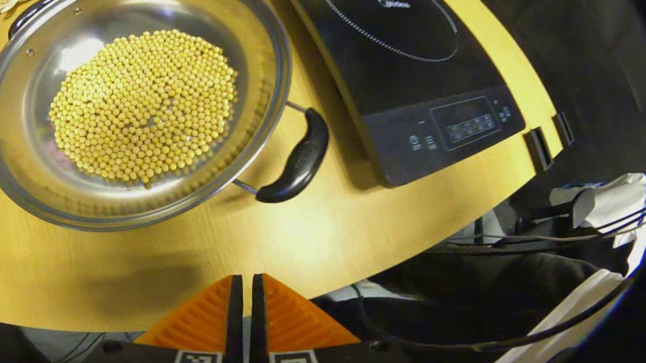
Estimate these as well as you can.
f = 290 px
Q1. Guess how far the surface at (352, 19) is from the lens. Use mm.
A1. 265

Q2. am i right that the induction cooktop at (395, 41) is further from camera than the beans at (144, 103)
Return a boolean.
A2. true

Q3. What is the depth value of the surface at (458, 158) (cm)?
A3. 27.2

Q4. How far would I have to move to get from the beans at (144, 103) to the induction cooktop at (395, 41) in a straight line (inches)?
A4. 10.9

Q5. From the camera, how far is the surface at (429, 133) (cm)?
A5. 26.4

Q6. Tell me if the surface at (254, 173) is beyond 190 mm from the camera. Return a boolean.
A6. true

